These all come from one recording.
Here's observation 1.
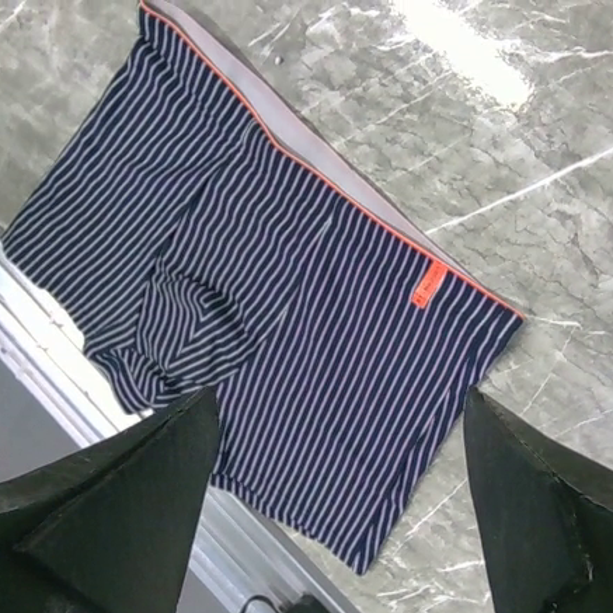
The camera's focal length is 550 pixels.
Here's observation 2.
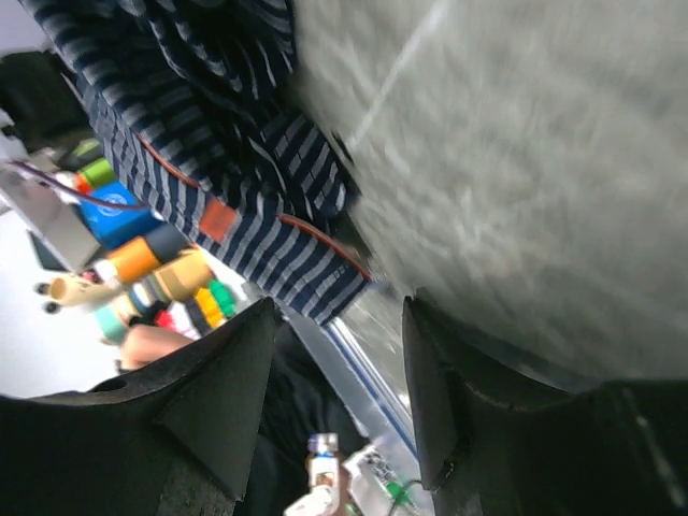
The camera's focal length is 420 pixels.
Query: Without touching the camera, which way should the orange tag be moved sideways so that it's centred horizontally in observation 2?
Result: Right
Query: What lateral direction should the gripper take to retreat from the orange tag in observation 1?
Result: Left
